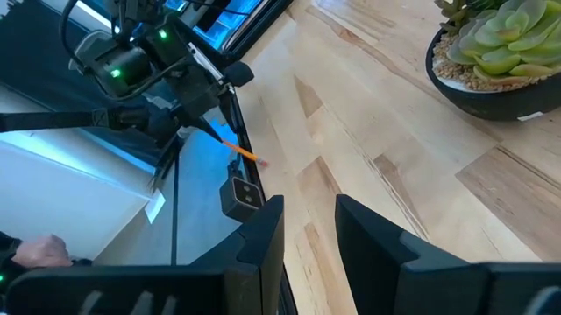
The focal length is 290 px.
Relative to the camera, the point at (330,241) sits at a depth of 27.6 centimetres.
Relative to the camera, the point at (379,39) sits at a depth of 36.5 centimetres.
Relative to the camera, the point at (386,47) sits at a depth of 35.1 centimetres.
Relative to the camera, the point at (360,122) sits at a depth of 32.0 centimetres.
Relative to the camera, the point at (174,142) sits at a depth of 334.2 centimetres.
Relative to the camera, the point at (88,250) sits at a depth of 323.9 centimetres.
